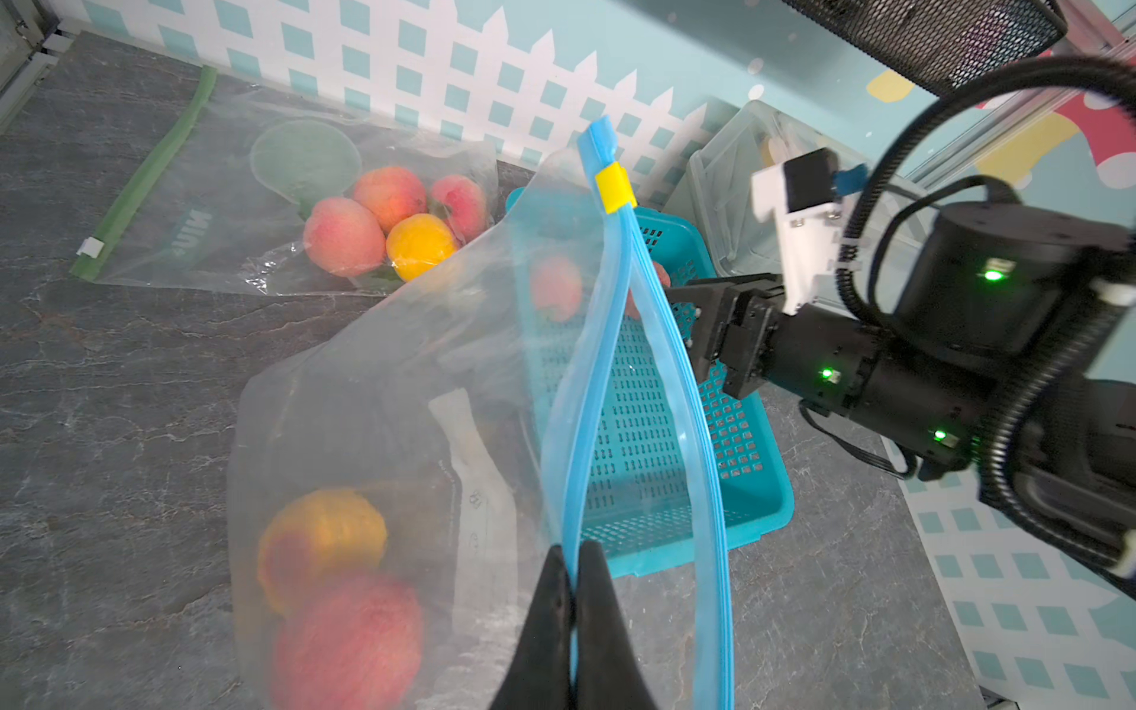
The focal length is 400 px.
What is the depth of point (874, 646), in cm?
49.2
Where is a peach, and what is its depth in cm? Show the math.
Pixel: (345, 245)
Opposite edges: (329, 272), (362, 206)
Apparent size = √((362 − 329)² + (272 − 206)²) = 74 px
Physical size ≈ 6.6 cm
Depth = focal length × physical size / apparent size = 400 × 6.6 / 74 = 35.7 cm
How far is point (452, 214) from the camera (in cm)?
42.9
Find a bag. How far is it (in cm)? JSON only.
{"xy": [203, 223], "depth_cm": 37.1}
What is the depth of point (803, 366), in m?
0.244
